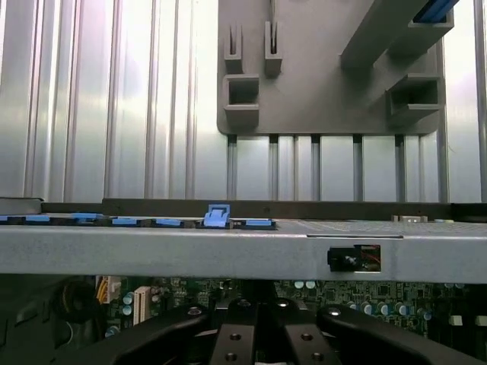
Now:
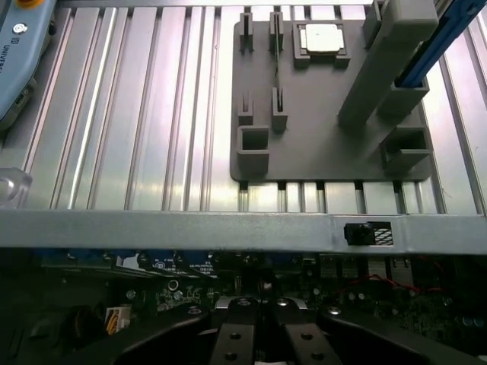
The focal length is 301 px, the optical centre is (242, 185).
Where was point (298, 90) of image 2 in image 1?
[297, 21]
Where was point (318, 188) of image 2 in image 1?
[313, 142]
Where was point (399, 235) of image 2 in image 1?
[389, 260]
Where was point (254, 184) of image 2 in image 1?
[244, 138]
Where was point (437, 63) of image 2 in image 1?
out of view
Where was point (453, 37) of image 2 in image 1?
out of view
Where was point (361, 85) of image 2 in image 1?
[371, 25]
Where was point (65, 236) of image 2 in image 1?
[19, 261]
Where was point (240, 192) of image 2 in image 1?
[229, 145]
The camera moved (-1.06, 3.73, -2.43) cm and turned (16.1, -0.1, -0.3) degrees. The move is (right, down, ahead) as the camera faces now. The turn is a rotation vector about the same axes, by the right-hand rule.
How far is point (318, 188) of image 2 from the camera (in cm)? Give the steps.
In image 1: (313, 142)
Lens distortion: small
With the camera's turn undone = (313, 142) rotated by (-16.1, 0.1, 0.3) degrees = (314, 228)
Parallax in y = 228 - 188 = 40 px
Pixels from centre = 228 - 185 = 43 px
Depth = (focal length * move down - pixels from centre * move ahead) / parallax = (301 * 3.73 - 43 * (-2.43)) / 40 = (1122.73 - (-104.49)) / 40 = 1227.22 / 40 = 30.7 cm
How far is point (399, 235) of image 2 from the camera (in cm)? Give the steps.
In image 1: (389, 260)
Lens distortion: small
With the camera's turn undone = (389, 260) rotated by (-16.1, 0.1, 0.3) degrees = (407, 360)
Parallax in y = 360 - 235 = 125 px
Pixels from centre = 360 - 185 = 175 px
Depth = (focal length * move down - pixels from centre * move ahead) / parallax = (301 * 3.73 - 175 * (-2.43)) / 125 = (1122.73 - (-425.25)) / 125 = 1547.98 / 125 = 12.4 cm
